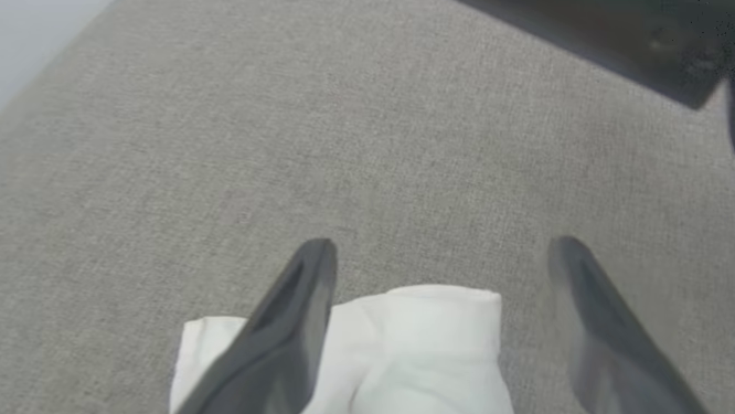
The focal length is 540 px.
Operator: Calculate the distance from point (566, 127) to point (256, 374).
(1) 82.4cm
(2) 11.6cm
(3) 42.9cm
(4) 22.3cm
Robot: 4
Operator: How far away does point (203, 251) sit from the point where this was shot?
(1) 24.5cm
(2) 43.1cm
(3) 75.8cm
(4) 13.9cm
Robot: 1
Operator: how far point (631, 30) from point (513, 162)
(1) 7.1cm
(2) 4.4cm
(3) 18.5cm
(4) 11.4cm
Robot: 3
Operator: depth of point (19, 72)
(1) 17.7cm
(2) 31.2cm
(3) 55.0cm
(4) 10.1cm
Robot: 3
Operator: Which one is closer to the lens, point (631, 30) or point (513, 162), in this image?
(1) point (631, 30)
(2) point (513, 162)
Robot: 1
